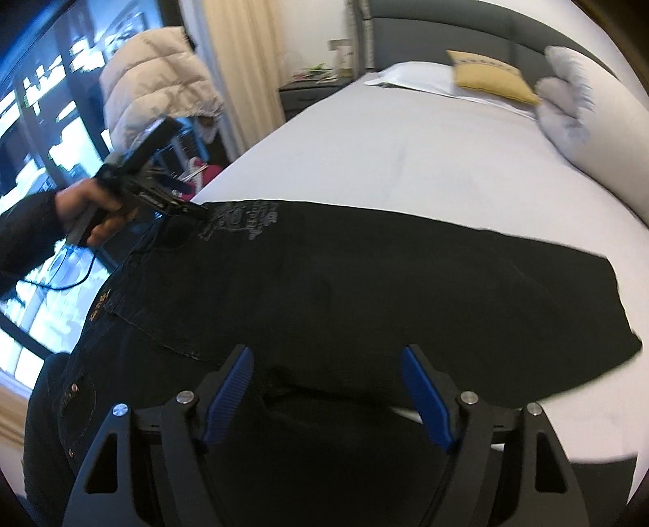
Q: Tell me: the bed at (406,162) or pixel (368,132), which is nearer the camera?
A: the bed at (406,162)
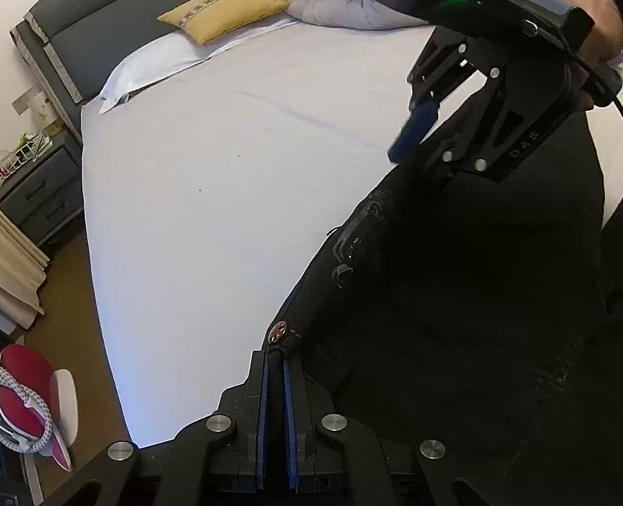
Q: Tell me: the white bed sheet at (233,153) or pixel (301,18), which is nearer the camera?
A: the white bed sheet at (233,153)
